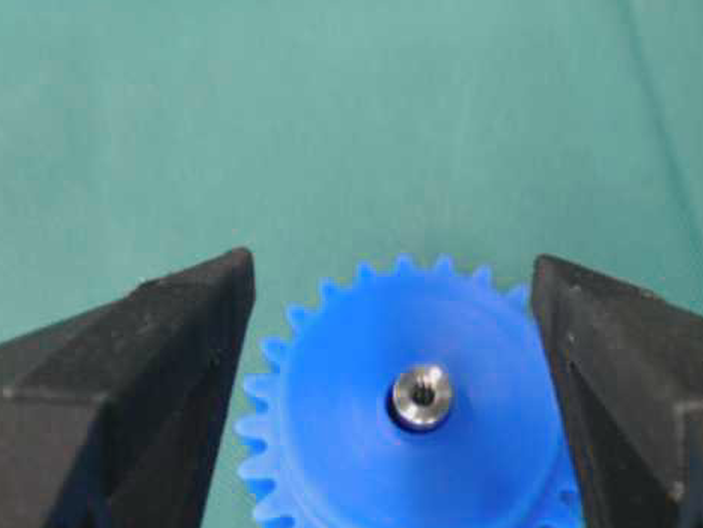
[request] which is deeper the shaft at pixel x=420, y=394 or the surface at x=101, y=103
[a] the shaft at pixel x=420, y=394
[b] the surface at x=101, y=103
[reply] [b] the surface at x=101, y=103
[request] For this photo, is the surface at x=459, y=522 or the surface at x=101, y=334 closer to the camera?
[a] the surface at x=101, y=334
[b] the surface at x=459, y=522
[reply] [a] the surface at x=101, y=334
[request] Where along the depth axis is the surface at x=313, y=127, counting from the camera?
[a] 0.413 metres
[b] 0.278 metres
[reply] [b] 0.278 metres
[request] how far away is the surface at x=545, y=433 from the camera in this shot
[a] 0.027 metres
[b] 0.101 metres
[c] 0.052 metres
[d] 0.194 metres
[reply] [d] 0.194 metres
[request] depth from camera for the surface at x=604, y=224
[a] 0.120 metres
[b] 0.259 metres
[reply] [b] 0.259 metres
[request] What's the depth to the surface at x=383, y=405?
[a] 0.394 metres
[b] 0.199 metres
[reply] [b] 0.199 metres
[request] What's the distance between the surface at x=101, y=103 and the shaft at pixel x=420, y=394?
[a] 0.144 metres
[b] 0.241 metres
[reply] [a] 0.144 metres
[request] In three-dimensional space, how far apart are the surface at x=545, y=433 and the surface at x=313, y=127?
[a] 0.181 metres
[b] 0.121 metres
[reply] [b] 0.121 metres
